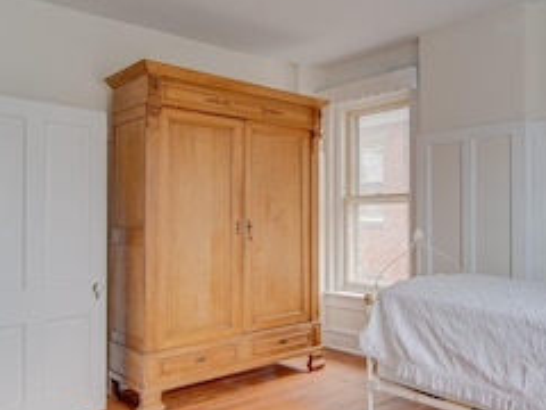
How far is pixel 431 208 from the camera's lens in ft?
13.5

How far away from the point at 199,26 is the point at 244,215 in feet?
4.97

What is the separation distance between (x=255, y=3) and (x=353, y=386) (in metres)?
2.87

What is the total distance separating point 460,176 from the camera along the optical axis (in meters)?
3.87

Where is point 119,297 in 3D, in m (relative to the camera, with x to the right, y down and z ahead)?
(-1.05, 0.66, 3.92)

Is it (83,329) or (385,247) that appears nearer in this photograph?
(83,329)

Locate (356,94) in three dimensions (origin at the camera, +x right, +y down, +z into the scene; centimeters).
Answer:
(81, -101, 478)

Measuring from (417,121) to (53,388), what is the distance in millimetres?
3262

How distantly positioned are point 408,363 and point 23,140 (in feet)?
8.56

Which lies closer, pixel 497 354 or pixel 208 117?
pixel 497 354

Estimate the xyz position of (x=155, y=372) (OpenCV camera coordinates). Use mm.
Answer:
(-727, 1103, 3564)

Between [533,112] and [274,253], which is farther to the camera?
[274,253]

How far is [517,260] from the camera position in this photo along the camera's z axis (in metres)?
3.47

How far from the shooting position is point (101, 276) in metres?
3.69

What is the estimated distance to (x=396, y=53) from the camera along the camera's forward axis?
4489mm

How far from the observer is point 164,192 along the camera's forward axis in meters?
3.67

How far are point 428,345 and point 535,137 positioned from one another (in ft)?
5.77

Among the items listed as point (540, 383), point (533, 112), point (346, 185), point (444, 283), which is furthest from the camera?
point (346, 185)

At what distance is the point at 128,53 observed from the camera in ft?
14.0

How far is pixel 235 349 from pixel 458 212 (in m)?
1.98

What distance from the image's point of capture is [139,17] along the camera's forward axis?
4105mm

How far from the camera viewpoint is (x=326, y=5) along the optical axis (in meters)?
3.68

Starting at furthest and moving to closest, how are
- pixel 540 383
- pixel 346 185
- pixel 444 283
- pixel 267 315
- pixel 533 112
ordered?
1. pixel 346 185
2. pixel 267 315
3. pixel 533 112
4. pixel 444 283
5. pixel 540 383
